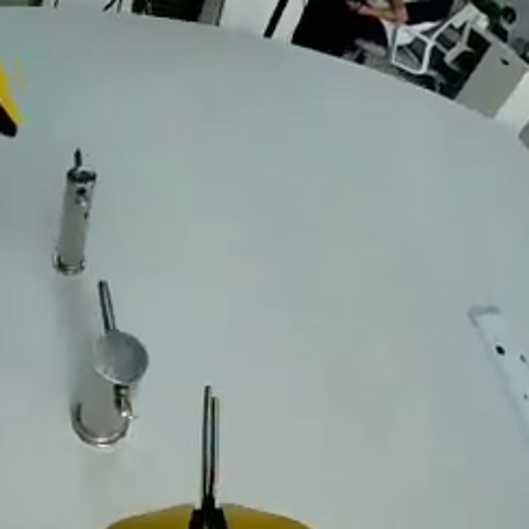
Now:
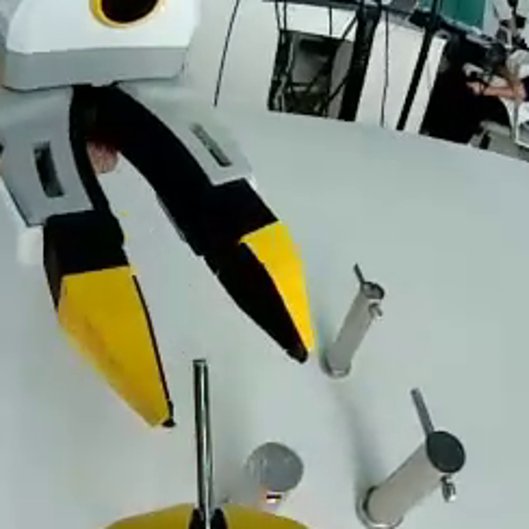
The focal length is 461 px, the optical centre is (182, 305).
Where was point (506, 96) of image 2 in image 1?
[386, 17]
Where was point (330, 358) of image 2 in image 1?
[61, 255]
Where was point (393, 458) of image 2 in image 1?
hidden
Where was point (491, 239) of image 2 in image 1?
[304, 137]
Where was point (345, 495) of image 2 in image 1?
[62, 397]
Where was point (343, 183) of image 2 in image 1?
[139, 76]
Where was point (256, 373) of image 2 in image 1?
out of view
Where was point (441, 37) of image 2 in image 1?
out of view
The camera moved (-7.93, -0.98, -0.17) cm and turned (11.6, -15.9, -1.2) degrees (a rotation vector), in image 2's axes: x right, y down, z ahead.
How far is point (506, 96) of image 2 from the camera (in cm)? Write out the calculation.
Same point in image 1: (386, 17)
Lens distortion: too large to triangulate
Depth ≈ 172.3 cm
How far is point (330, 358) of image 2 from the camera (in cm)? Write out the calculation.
Same point in image 1: (61, 255)
Lens distortion: too large to triangulate
Depth ≈ 25.0 cm
